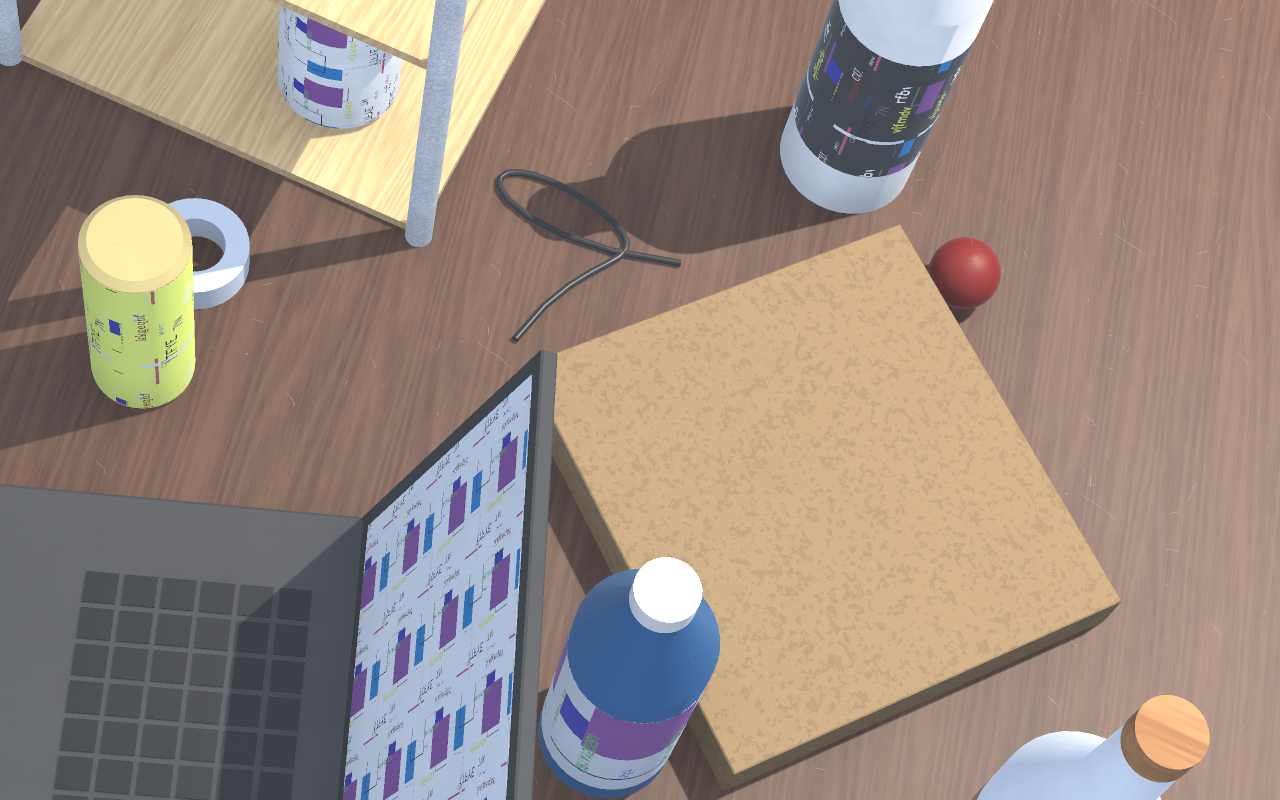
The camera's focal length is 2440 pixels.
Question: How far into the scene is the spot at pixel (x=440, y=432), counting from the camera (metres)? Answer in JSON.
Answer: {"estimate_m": 1.28}

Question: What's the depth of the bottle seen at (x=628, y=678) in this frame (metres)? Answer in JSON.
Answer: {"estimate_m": 1.08}

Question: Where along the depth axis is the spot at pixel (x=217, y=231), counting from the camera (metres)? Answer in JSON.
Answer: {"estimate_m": 1.30}

